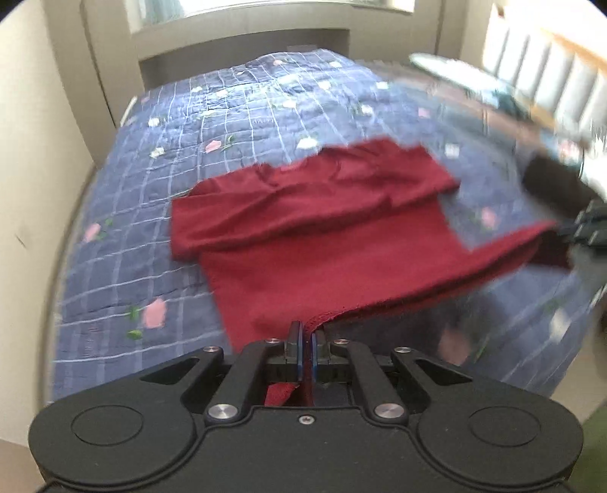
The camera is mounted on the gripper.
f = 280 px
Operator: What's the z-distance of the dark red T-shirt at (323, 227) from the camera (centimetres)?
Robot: 44.5 cm
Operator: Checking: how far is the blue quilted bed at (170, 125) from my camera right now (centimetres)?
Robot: 73.5 cm
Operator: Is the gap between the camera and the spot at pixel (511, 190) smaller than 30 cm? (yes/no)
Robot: No
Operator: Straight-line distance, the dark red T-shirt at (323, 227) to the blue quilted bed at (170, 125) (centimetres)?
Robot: 64.6 cm
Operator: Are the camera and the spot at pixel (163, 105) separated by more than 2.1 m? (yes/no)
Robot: No
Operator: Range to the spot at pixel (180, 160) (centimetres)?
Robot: 60.6 cm
